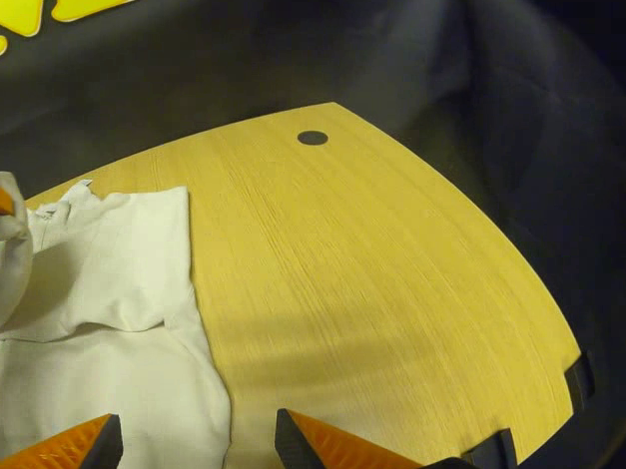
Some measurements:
<question>Depth estimate for point x=231, y=240, please. Report lengths in centimeters.</question>
<answer>38.5 centimeters.</answer>
<question>Depth estimate for point x=289, y=400, please. Report lengths in centimeters.</question>
<answer>24.7 centimeters.</answer>
<question>Depth estimate for point x=185, y=172, please. Report lengths in centimeters.</question>
<answer>50.1 centimeters.</answer>
<question>Depth estimate for point x=42, y=404, please. Report lengths in centimeters.</question>
<answer>19.1 centimeters.</answer>
<question>Depth estimate for point x=437, y=257, please. Report lengths in centimeters.</question>
<answer>37.5 centimeters.</answer>
<question>Depth estimate for point x=138, y=295, please. Report lengths in centimeters.</question>
<answer>30.4 centimeters.</answer>
